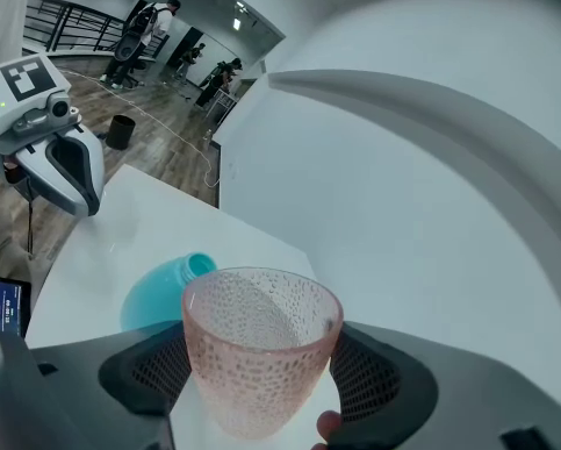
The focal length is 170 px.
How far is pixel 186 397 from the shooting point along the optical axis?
131 millimetres

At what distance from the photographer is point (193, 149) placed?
2.238 meters

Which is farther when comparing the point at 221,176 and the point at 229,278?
the point at 221,176

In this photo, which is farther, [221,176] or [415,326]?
[221,176]

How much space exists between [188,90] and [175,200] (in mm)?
5448

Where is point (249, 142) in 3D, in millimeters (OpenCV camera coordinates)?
(-341, -944, 1903)

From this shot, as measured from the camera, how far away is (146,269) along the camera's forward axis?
204 mm

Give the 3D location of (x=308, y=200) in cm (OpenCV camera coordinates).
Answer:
(13.7, -11.9, 86.2)

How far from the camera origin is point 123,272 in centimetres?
17.6

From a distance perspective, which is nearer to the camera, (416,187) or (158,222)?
(158,222)

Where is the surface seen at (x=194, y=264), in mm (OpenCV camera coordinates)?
(-64, 29, 120)

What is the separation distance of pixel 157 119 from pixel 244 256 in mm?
2992

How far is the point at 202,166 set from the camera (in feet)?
6.907

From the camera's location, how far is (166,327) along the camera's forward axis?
0.202 feet

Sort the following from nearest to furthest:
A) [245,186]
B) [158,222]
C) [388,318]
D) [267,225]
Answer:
[158,222]
[388,318]
[267,225]
[245,186]

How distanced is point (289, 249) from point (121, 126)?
6.053ft

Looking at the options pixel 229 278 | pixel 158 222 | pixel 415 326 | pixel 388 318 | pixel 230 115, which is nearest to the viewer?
pixel 229 278

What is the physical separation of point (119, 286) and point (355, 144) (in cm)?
96.3

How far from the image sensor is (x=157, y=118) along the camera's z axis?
212.7 centimetres

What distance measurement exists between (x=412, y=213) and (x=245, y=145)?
186.1 centimetres

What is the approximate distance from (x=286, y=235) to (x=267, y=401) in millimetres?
810

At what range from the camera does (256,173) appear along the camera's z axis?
4.609 feet

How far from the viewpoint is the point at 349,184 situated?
0.730 metres
